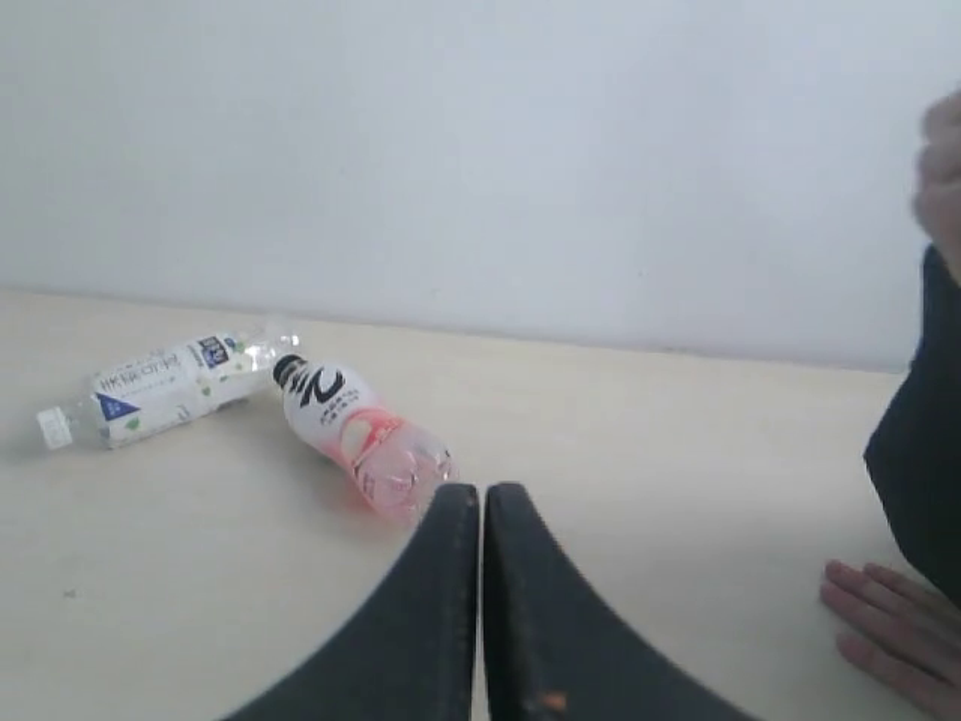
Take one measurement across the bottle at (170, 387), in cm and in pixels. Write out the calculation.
Real size ~ 6.5 cm
Edge pixels: (156, 350), (184, 423)
Apparent size = sqrt((184 - 156)**2 + (423 - 350)**2) = 78 px
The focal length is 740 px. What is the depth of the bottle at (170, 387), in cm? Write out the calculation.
Distance from the camera = focal length * real size / apparent size = 740 * 6.5 / 78 = 61.7 cm
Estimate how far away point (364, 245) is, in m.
0.764
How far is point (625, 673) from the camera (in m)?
0.068
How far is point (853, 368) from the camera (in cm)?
77.9
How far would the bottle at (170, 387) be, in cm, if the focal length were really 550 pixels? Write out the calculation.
Distance from the camera = focal length * real size / apparent size = 550 * 6.5 / 78 = 45.8 cm
